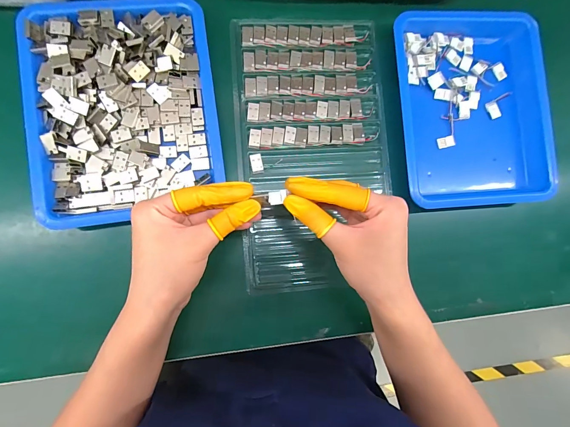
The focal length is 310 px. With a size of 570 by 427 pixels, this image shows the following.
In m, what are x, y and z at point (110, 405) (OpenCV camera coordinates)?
(-0.133, 0.146, 0.234)

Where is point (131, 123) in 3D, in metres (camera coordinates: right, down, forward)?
(-0.152, -0.089, 0.305)

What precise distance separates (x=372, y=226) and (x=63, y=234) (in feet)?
0.974

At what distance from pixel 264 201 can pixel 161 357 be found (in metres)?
0.158

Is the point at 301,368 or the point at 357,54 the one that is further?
the point at 357,54

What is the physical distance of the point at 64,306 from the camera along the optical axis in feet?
0.982

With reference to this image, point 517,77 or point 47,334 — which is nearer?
point 47,334

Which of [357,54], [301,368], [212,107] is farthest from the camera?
[357,54]

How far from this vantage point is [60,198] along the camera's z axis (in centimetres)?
29.2

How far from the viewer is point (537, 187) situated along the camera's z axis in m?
0.347

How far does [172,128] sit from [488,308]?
1.307 feet

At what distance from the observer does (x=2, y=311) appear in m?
0.296

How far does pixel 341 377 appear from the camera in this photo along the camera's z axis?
268 mm

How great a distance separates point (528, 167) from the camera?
0.353 m

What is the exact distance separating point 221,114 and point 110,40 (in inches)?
4.73

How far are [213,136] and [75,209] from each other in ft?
0.485

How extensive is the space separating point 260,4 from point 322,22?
7.0 centimetres

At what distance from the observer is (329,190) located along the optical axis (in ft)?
0.786

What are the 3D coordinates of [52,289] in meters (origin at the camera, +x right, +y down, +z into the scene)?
(-0.228, 0.075, 0.302)

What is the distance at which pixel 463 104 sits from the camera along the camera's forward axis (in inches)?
13.98

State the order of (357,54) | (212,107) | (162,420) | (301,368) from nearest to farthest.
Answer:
(162,420)
(301,368)
(212,107)
(357,54)

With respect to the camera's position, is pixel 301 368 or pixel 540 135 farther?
pixel 540 135

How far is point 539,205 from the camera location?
0.379 meters
